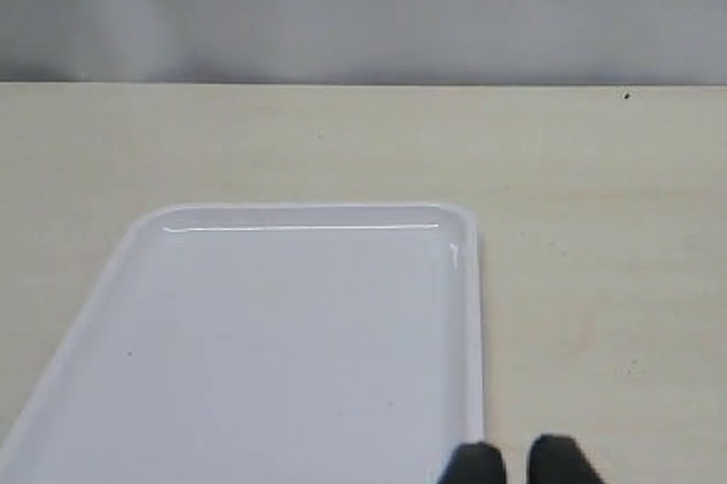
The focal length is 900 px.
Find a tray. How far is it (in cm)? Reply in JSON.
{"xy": [256, 397], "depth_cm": 41.8}
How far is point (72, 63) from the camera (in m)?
0.707
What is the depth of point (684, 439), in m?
0.399
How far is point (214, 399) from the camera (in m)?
0.418
